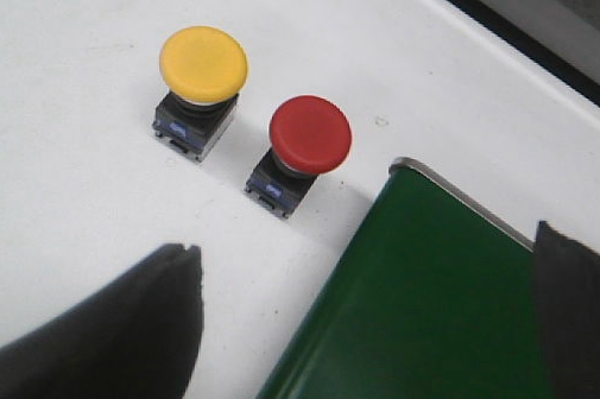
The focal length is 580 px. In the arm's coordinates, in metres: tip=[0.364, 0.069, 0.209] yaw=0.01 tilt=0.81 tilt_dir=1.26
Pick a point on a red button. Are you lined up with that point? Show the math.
Red button: at (311, 138)
Spot straight below the gripper: (228, 359)
Error right in the picture ≈ 0.017 m
Error up in the picture ≈ 0.090 m
Picture right, in the arm's axes = (cos(yaw), sin(yaw)) = (cos(0.01), sin(0.01)) = (1.000, 0.010)
Picture up, in the arm's axes = (-sin(yaw), cos(yaw)) = (-0.010, 1.000)
Move = error right × picture right + error up × picture up = 0.017 × (1.000, 0.010) + 0.090 × (-0.010, 1.000) = (0.016, 0.090) m
New position = tip + move = (0.364, 0.069) + (0.016, 0.090) = (0.380, 0.159) m
Length of the move = √(0.016² + 0.090²) = 0.091 m
Lined up (within 0.02 m)? 0.091 ≥ 0.02, so no
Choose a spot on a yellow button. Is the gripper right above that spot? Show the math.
Yellow button: at (203, 63)
Spot straight below the gripper: (228, 359)
Error right in the picture ≈ -0.034 m
Error up in the picture ≈ 0.119 m
Picture right, in the arm's axes = (cos(yaw), sin(yaw)) = (cos(0.01), sin(0.01)) = (1.000, 0.010)
Picture up, in the arm's axes = (-sin(yaw), cos(yaw)) = (-0.010, 1.000)
Move = error right × picture right + error up × picture up = -0.034 × (1.000, 0.010) + 0.119 × (-0.010, 1.000) = (-0.035, 0.119) m
New position = tip + move = (0.364, 0.069) + (-0.035, 0.119) = (0.329, 0.188) m
Length of the move = √((-0.035)² + 0.119²) = 0.124 m
Lined up (within 0.02 m)? 0.124 ≥ 0.02, so no
